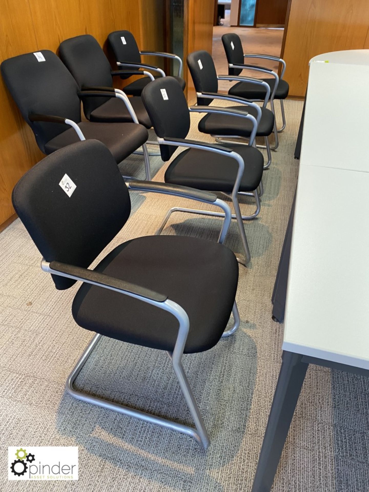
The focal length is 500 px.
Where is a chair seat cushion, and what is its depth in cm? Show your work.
Pixel: (169, 277)
Endpoints: (72, 309), (237, 278)
Size in the image = √((237 − 72)² + (309 − 278)²) = 168 px
Actual size ≈ 44.4 cm
Depth = focal length × actual size / size in the image = 500 × 44.4 / 168 = 132.1 cm
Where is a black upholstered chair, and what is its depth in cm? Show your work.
Pixel: (130, 273)
Endpoints: (44, 160), (206, 445)
Size in the image = √((206 − 44)² + (445 − 160)²) = 328 px
Actual size ≈ 84.7 cm
Depth = focal length × actual size / size in the image = 500 × 84.7 / 328 = 129.1 cm
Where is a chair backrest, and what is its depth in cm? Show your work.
Pixel: (73, 207)
Endpoints: (56, 287), (90, 140)
Size in the image = √((90 − 56)² + (287 − 140)²) = 151 px
Actual size ≈ 38.8 cm
Depth = focal length × actual size / size in the image = 500 × 38.8 / 151 = 128.5 cm
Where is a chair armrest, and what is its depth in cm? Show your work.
Pixel: (129, 292)
Endpoints: (42, 258), (188, 326)
Size in the image = √((188 − 42)² + (326 − 258)²) = 161 px
Actual size ≈ 36.4 cm
Depth = focal length × actual size / size in the image = 500 × 36.4 / 161 = 113.0 cm
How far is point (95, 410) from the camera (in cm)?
146.3
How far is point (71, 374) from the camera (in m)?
1.52
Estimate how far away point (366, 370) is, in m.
0.92
